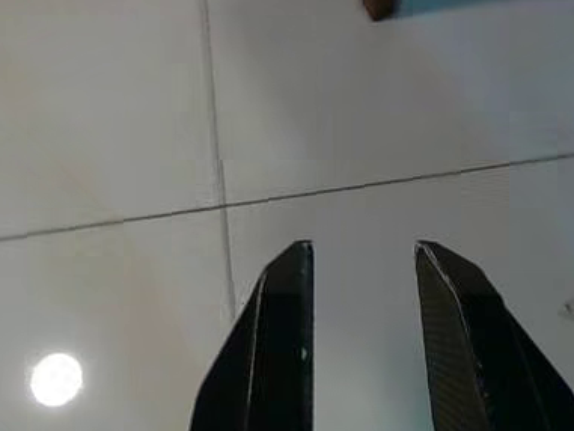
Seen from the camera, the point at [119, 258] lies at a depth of 81.2 centimetres.
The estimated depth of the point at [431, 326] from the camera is 10.3 centimetres.
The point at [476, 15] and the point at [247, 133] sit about 38.8 centimetres from each other.
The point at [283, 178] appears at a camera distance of 83.1 centimetres.
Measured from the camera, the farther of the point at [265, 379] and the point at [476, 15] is the point at [476, 15].
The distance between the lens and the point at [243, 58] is 88.9 centimetres.
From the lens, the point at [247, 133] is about 85.3 centimetres away.
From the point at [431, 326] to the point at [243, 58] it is 82.9 centimetres.
